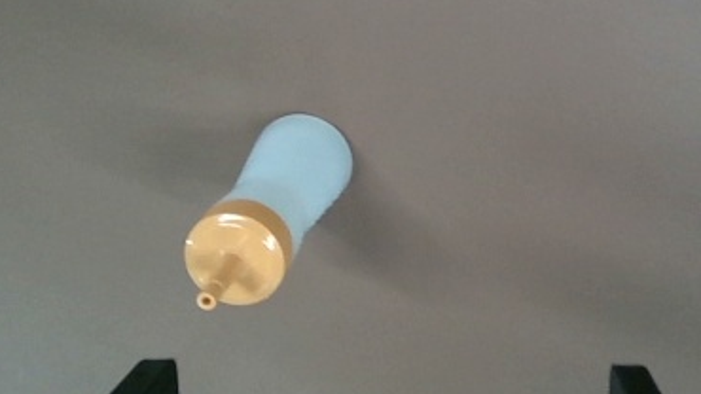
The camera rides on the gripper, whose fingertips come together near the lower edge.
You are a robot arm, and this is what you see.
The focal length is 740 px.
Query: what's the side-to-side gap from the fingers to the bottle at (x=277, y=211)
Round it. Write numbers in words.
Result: Left by eight centimetres.
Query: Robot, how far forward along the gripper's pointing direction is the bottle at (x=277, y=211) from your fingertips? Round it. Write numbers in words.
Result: Twenty-four centimetres.
